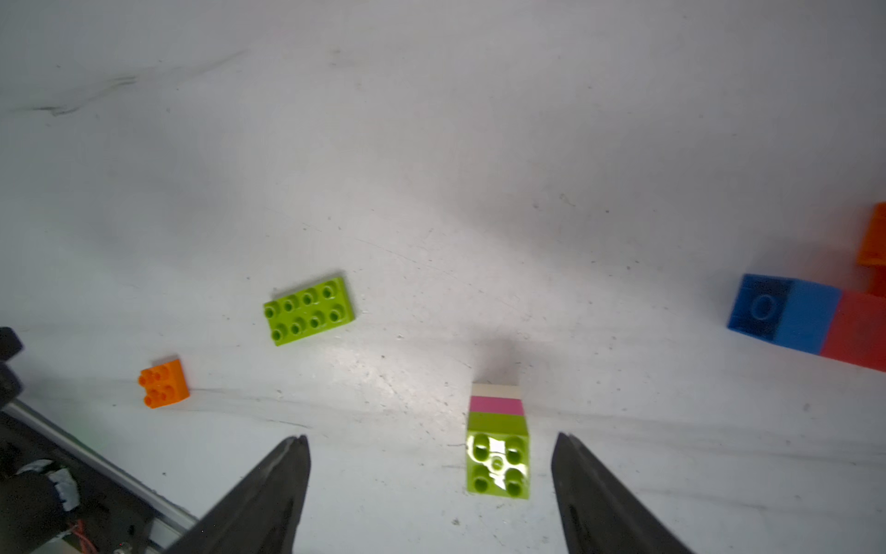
Question: Sorting the image centre and the orange lego brick near x=161, y=379 by x descending, which comes first, the object or the centre?
(A) the centre
(B) the object
Answer: A

Question: If a scanner moves across this frame right to left, which of the orange lego brick near x=161, y=379 or the little lime green plastic brick near x=315, y=310 gets scanned earlier?
(A) the little lime green plastic brick
(B) the orange lego brick
Answer: A

Question: To shift the view from the little lime green plastic brick near x=315, y=310 toward the pink brick near x=487, y=405, should the camera pan right or left?
(A) left
(B) right
Answer: B

Question: If objects were handed over in order from the top of the image to the bottom, which of the pink brick near x=487, y=405 or the little lime green plastic brick near x=315, y=310 would be handed over last?
(A) the pink brick
(B) the little lime green plastic brick
Answer: A

